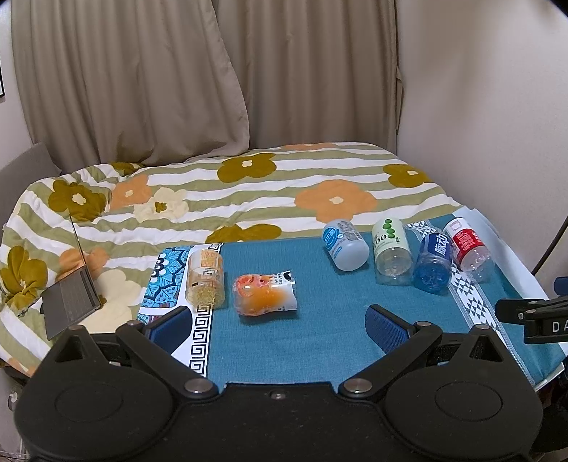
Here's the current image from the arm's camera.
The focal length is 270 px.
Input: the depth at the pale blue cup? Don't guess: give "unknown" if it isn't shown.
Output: 40.9 centimeters
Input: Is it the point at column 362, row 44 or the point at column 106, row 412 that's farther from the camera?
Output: the point at column 362, row 44
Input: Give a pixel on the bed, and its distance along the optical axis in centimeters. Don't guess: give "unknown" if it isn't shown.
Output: column 248, row 191, 103.3 centimeters
